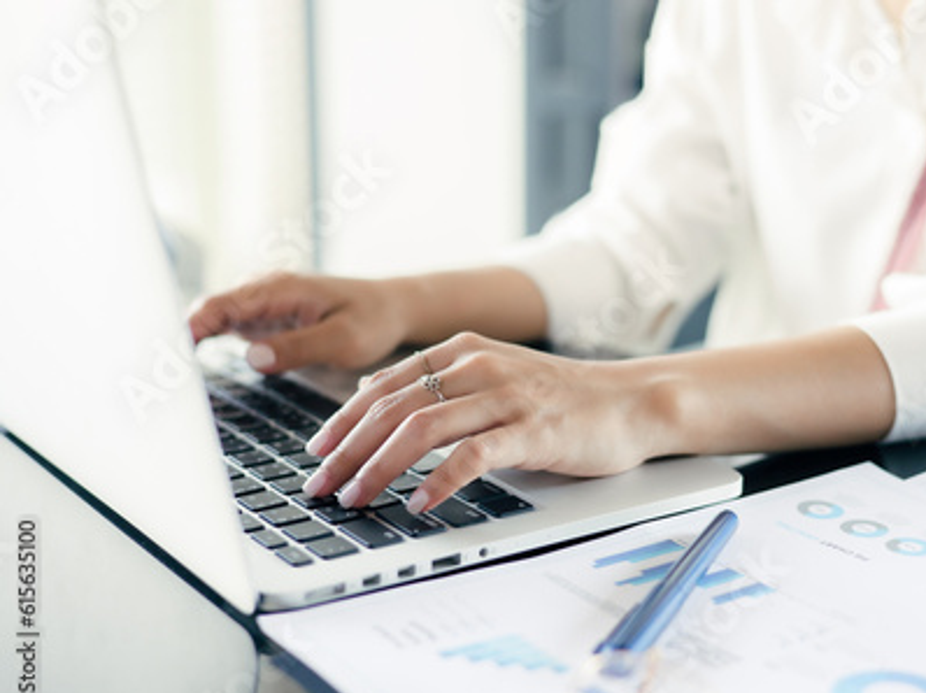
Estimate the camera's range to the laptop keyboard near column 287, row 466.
95.7 cm

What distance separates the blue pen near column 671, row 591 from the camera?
78.7 cm

